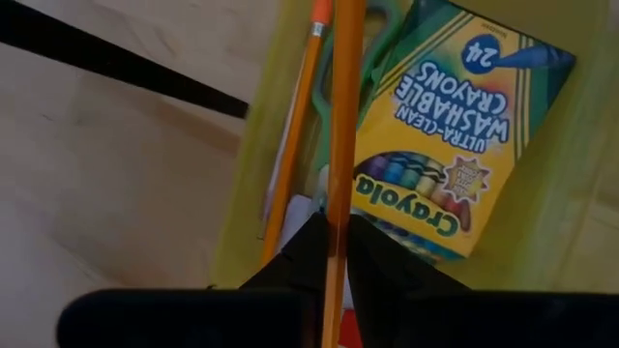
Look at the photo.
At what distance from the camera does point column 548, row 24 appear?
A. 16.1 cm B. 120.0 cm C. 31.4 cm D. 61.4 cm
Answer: A
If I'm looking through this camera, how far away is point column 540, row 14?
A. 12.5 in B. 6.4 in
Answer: B
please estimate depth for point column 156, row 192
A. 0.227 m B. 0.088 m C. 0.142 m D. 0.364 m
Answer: A
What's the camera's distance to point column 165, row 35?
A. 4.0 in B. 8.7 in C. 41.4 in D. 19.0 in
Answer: B
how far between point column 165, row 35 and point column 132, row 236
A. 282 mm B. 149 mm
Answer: B
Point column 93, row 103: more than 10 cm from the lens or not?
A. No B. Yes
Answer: B
